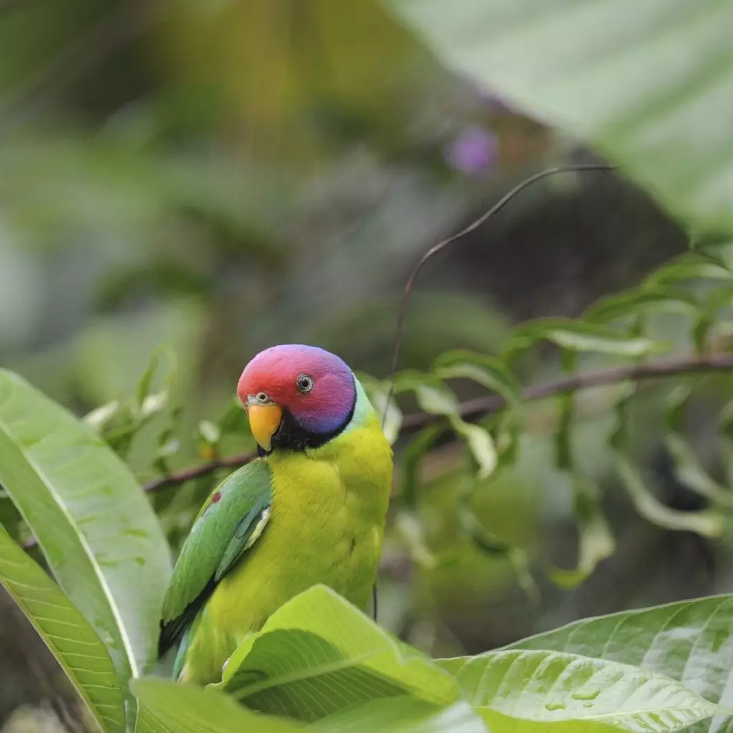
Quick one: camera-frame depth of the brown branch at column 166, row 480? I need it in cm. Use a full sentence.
The distance from the camera to the brown branch at column 166, row 480 comes out to 56.1 cm.
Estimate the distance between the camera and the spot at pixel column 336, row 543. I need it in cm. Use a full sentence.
The spot at pixel column 336, row 543 sits 50.8 cm from the camera.
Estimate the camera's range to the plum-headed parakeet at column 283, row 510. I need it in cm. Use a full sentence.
The z-distance from the camera to the plum-headed parakeet at column 283, row 510 is 50.9 cm.
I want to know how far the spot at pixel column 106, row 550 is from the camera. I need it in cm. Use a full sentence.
In camera coordinates, the spot at pixel column 106, row 550 has a depth of 49.7 cm.
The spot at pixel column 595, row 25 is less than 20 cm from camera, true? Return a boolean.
False
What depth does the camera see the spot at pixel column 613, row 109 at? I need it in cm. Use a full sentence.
The spot at pixel column 613, row 109 is at a depth of 34.5 cm.
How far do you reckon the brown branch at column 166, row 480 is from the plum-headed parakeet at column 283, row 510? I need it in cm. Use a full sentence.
The distance of the brown branch at column 166, row 480 from the plum-headed parakeet at column 283, row 510 is about 6.7 cm.
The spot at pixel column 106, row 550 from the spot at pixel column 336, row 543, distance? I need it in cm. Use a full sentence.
The segment joining the spot at pixel column 106, row 550 and the spot at pixel column 336, row 543 has a length of 7.4 cm.
